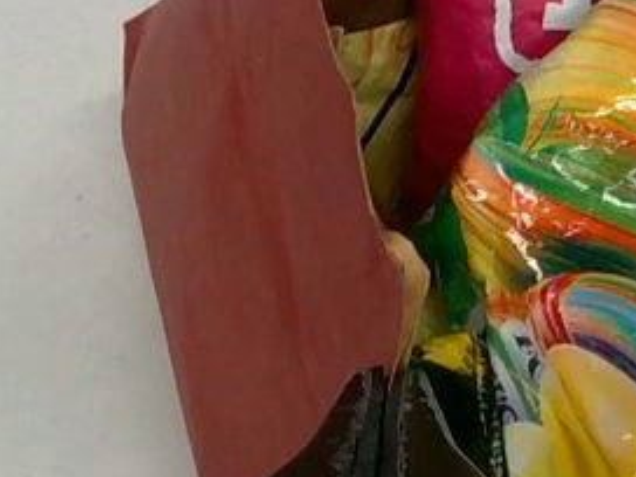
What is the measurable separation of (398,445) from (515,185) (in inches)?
2.76

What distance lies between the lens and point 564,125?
0.163m

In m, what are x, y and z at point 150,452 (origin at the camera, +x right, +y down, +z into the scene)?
(-0.078, 0.102, 0.449)

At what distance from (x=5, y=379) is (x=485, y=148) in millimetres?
334

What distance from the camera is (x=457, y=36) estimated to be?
0.603 ft

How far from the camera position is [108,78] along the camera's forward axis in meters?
0.466

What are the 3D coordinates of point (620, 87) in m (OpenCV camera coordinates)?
(0.056, -0.028, 0.163)

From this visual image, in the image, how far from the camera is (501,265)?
0.531 ft

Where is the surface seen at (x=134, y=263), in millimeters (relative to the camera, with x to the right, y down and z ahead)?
(-87, 12, 457)

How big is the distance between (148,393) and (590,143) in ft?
1.084

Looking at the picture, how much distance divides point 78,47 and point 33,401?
17.1cm

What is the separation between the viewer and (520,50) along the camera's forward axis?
0.181 m

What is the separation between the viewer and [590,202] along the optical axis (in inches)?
6.26

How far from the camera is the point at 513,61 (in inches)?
7.14

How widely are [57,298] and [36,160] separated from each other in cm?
6.7

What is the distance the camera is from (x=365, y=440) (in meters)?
0.109

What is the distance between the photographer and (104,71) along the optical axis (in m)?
0.466
